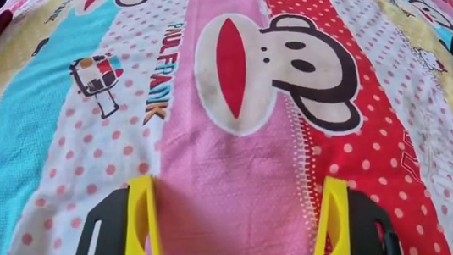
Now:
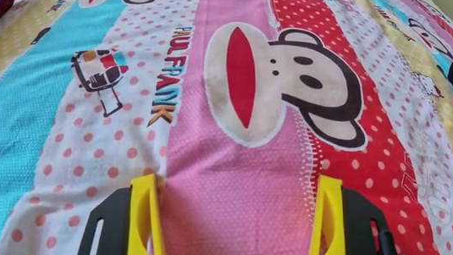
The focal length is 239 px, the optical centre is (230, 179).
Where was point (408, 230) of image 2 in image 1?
[407, 213]
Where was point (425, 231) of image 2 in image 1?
[427, 212]
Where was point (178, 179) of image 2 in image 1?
[172, 174]
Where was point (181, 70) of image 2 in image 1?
[173, 67]
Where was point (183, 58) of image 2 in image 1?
[175, 55]
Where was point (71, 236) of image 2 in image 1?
[73, 236]
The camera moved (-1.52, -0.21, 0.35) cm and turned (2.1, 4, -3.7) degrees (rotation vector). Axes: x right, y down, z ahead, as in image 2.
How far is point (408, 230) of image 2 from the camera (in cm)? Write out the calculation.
Match in image 1: (407, 213)
Lens distortion: too large to triangulate
Depth by eye ≈ 15.1 cm
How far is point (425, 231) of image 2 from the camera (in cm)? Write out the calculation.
Match in image 1: (427, 212)
Lens distortion: too large to triangulate
Depth by eye ≈ 15.6 cm
